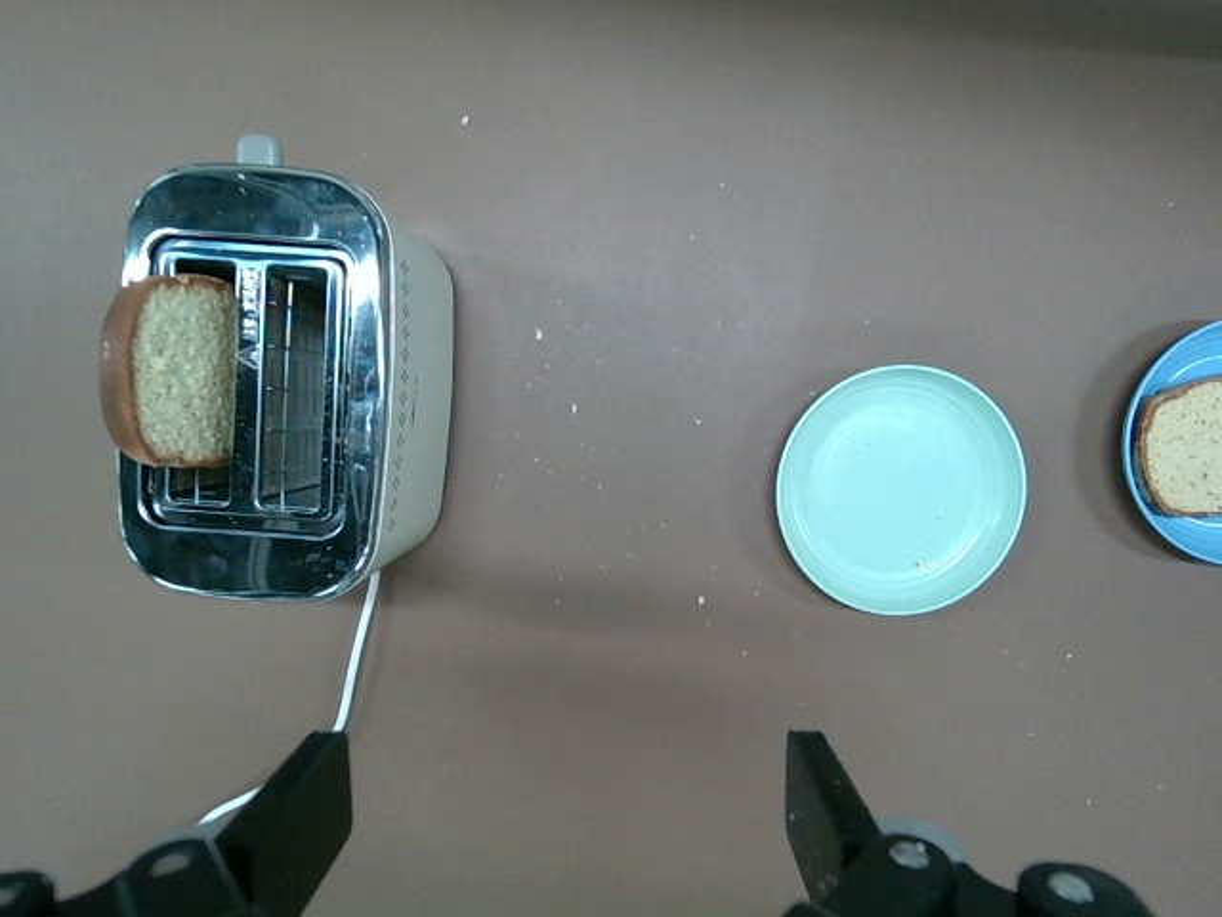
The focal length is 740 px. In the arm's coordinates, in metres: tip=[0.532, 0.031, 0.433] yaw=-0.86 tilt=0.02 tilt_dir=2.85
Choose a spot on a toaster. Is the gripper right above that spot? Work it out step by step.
Toaster: pixel (329, 488)
Spot straight below the gripper: (614, 489)
Offset right in the image ≈ -0.159 m
Offset up in the image ≈ 0.027 m
Image right, in the arm's axes = (cos(yaw), sin(yaw)) = (cos(-0.86), sin(-0.86)) = (0.652, -0.758)
Image up, in the arm's axes = (-sin(yaw), cos(yaw)) = (0.758, 0.652)
Move = offset right · image right + offset up · image up = -0.159 · (0.652, -0.758) + 0.027 · (0.758, 0.652) = (-0.083, 0.138) m
Goal = tip + move = (0.532, 0.031) + (-0.083, 0.138) = (0.449, 0.169) m
Length of the move = √((-0.083)² + 0.138²) = 0.161 m
Lined up (within 0.02 m)? 0.161 ≥ 0.02, so no
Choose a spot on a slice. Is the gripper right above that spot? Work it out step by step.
Slice: pixel (172, 325)
Spot straight below the gripper: (614, 489)
Offset right in the image ≈ -0.229 m
Offset up in the image ≈ 0.118 m
Image right, in the arm's axes = (cos(yaw), sin(yaw)) = (cos(-0.86), sin(-0.86)) = (0.652, -0.758)
Image up, in the arm's axes = (-sin(yaw), cos(yaw)) = (0.758, 0.652)
Move = offset right · image right + offset up · image up = -0.229 · (0.652, -0.758) + 0.118 · (0.758, 0.652) = (-0.060, 0.251) m
Goal = tip + move = (0.532, 0.031) + (-0.060, 0.251) = (0.472, 0.282) m
Length of the move = √((-0.060)² + 0.251²) = 0.258 m
Lined up (within 0.02 m)? 0.258 ≥ 0.02, so no
